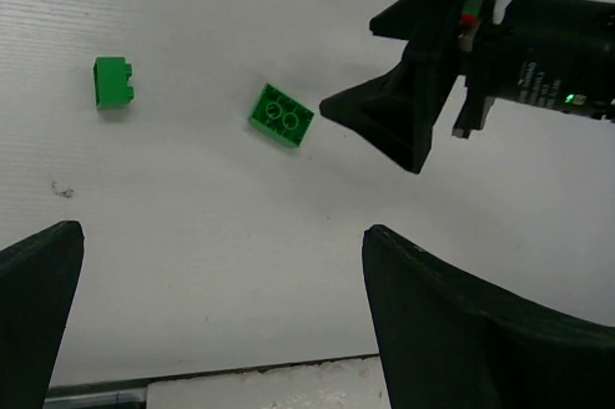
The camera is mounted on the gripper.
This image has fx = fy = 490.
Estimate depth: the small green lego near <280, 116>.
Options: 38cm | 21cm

38cm

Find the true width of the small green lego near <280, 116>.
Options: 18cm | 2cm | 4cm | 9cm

4cm

